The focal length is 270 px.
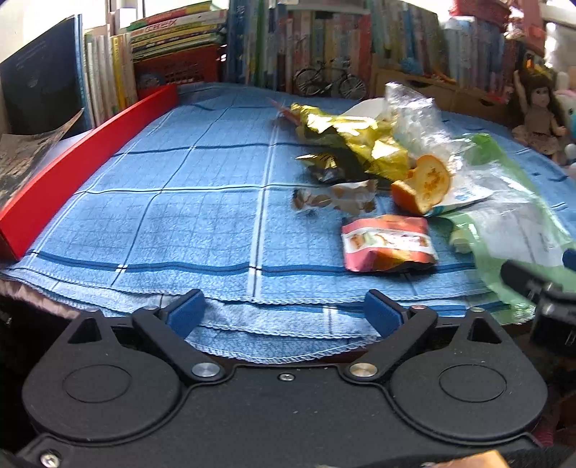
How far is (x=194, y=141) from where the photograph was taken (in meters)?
0.363

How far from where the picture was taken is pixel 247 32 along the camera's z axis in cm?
50.9

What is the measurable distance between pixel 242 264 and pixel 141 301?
3.01 inches

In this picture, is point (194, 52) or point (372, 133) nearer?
point (372, 133)

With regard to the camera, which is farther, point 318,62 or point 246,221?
point 318,62

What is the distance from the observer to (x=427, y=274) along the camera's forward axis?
184mm

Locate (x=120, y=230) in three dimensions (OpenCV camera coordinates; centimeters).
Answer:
(-14.8, 0.2, 21.0)

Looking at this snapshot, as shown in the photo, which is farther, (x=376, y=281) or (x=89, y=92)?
(x=89, y=92)

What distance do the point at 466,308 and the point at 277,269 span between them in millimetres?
141

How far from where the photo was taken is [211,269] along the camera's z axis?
18.2 centimetres

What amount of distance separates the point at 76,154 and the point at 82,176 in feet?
0.102

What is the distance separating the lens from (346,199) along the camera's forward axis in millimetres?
220

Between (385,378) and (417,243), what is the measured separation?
155 millimetres

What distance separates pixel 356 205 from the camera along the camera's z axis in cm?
22.0

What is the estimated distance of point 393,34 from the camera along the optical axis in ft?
1.775

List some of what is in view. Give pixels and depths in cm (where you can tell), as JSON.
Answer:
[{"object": "orange peel", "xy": [425, 185], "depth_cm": 24.9}, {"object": "model bicycle", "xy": [329, 81], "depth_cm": 59.8}, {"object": "crumpled clear bag", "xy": [418, 122]}, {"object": "large green plastic bag", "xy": [511, 223]}, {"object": "red board", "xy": [83, 158], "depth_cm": 27.4}, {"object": "small brown-and-white wrapper", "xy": [335, 200], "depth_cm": 22.1}]

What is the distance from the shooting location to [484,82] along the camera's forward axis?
55.6cm

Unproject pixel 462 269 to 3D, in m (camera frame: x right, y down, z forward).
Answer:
(0.143, 0.033, 0.185)
